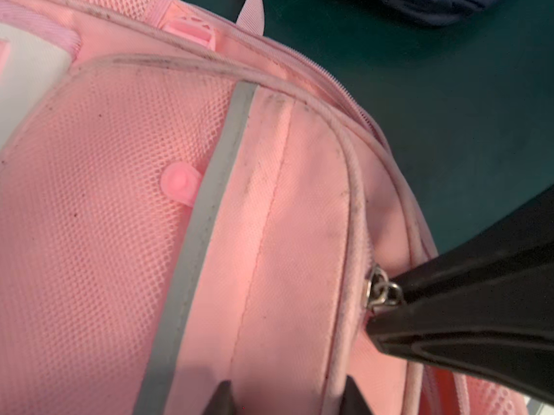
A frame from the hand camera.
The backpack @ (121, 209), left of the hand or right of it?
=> Relative to the end effector, the backpack @ (121, 209) falls on the left.
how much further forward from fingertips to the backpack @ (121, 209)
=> To be level with the backpack @ (121, 209), the gripper must still advance 1.1 inches.
